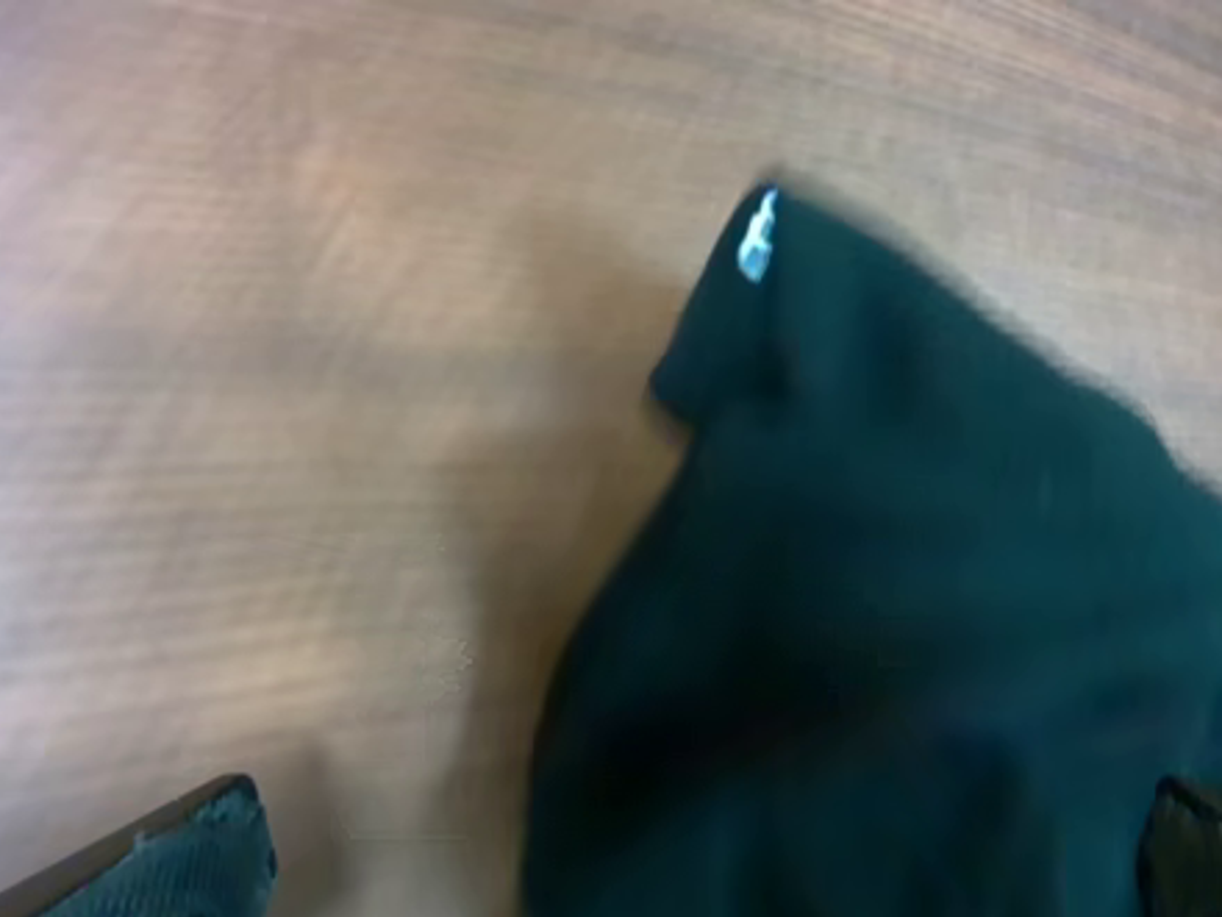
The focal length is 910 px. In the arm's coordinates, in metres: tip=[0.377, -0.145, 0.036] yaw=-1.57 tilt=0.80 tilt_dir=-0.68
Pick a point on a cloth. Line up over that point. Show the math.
Cloth: at (937, 612)
Spot straight below the gripper: (546, 765)
Gap right in the picture ~ 0.052 m
Gap up in the picture ~ 0.023 m
Picture right, in the arm's axes = (cos(yaw), sin(yaw)) = (cos(-1.57), sin(-1.57)) = (0.001, -1.000)
Picture up, in the arm's axes = (-sin(yaw), cos(yaw)) = (1.000, 0.001)
Move = gap right * picture right + gap up * picture up = 0.052 * (0.001, -1.000) + 0.023 * (1.000, 0.001) = (0.023, -0.052) m
Goal = tip + move = (0.377, -0.145) + (0.023, -0.052) = (0.400, -0.197) m
Distance to move = sqrt(0.023**2 + (-0.052)**2) = 0.057 m
Lined up to begin with (within 0.02 m)? 0.057 >= 0.02, so no
